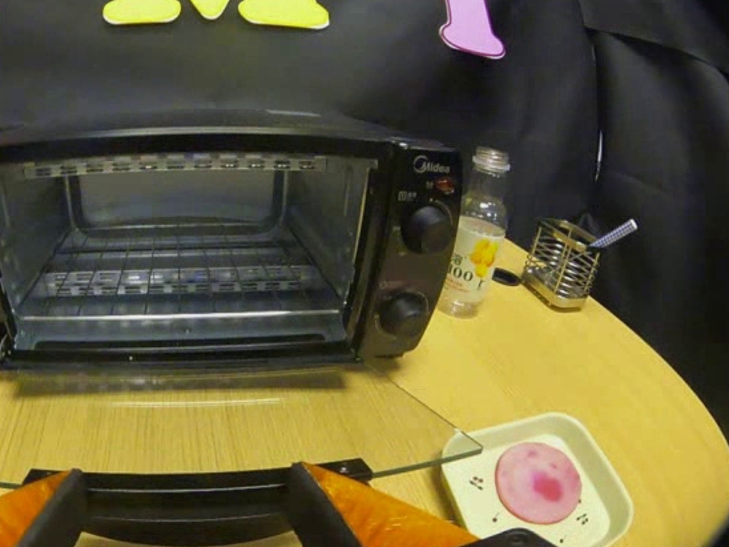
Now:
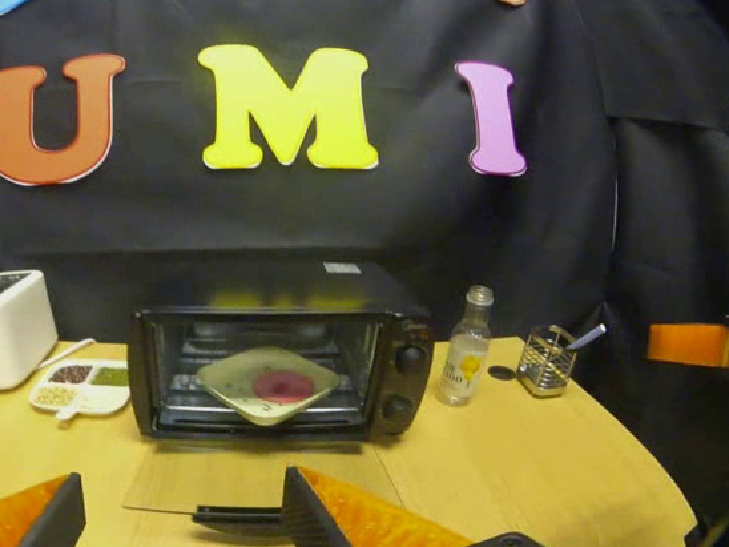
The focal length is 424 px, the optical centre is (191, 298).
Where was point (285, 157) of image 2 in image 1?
[209, 11]
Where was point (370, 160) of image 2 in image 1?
[318, 20]
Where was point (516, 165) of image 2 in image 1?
[494, 48]
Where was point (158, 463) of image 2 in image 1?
[18, 409]
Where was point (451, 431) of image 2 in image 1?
[466, 351]
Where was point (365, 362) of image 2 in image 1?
[346, 237]
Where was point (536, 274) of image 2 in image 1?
[515, 175]
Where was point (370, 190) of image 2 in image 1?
[317, 57]
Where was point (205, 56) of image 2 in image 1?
out of view
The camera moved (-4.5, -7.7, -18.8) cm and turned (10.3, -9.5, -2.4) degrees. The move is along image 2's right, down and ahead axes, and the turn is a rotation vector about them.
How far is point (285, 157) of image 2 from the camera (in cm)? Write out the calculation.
In image 1: (209, 11)
Lens distortion: too large to triangulate
Depth by eye ~ 74.8 cm
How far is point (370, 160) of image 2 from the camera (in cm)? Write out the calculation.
In image 1: (318, 20)
Lens distortion: too large to triangulate
Depth by eye ~ 73.2 cm
